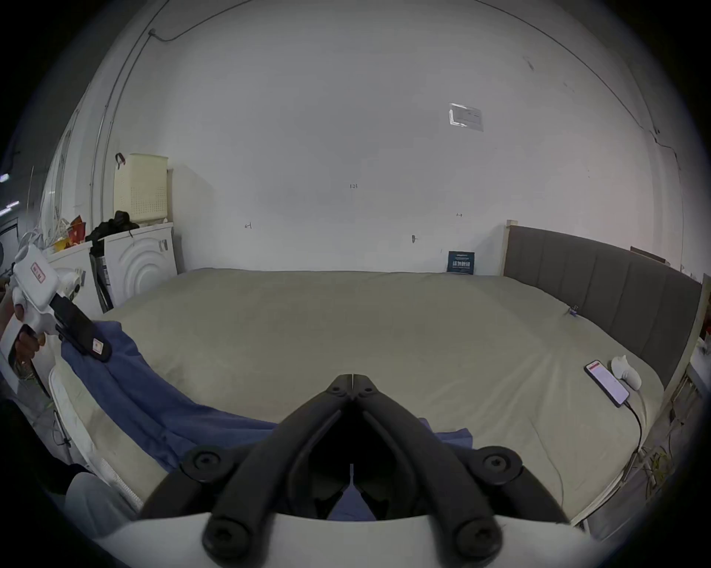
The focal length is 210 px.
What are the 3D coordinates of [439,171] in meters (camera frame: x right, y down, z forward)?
(0.467, -0.629, 1.007)

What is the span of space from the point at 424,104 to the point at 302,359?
1382mm

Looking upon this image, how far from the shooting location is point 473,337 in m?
0.483

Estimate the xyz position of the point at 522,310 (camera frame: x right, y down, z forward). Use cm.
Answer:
(58.6, 9.3, 58.6)

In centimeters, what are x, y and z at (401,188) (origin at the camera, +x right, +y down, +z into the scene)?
(25.2, -51.9, 104.9)

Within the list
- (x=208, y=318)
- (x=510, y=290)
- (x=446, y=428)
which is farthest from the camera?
(x=510, y=290)

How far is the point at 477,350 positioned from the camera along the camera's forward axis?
1.415 feet

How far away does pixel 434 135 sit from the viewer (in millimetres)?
941

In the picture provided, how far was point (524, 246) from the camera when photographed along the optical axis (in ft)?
2.814

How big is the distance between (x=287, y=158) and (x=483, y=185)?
1.148 metres

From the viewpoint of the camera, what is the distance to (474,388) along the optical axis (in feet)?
1.061

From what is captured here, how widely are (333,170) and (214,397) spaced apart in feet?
3.669

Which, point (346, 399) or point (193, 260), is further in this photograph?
point (193, 260)

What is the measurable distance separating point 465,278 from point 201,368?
113.9 cm

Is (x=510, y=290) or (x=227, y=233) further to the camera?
(x=227, y=233)

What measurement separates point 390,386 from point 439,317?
0.331 m

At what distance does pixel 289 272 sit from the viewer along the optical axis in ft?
3.605

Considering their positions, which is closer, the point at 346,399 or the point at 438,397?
the point at 346,399

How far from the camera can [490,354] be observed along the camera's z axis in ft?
1.349

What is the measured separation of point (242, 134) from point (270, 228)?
0.654 metres

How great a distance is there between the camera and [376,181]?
1.043m

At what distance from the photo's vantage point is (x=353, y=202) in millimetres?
1082

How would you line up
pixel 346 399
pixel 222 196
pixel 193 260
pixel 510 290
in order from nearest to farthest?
pixel 346 399
pixel 510 290
pixel 222 196
pixel 193 260
